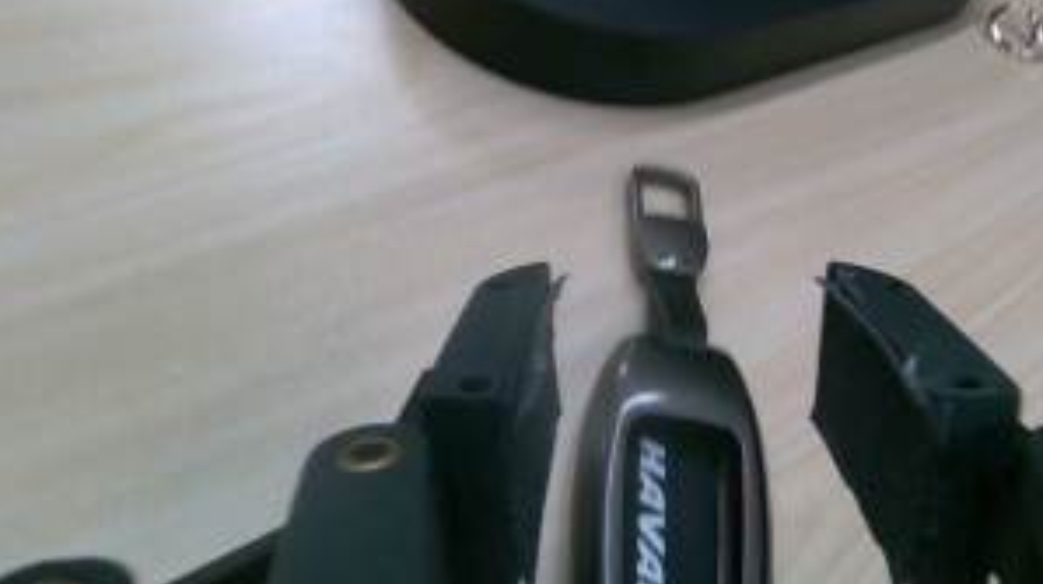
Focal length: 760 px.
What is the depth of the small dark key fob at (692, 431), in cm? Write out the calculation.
Actual size: about 3.6 cm
Opposite edges: (586, 431), (757, 431)
Apparent size = 757 - 586 = 171 px
Distance from the camera = focal length * actual size / apparent size = 760 * 3.6 / 171 = 16.0 cm
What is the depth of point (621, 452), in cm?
15.4
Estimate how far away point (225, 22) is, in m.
0.22
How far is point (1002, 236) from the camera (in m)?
0.26
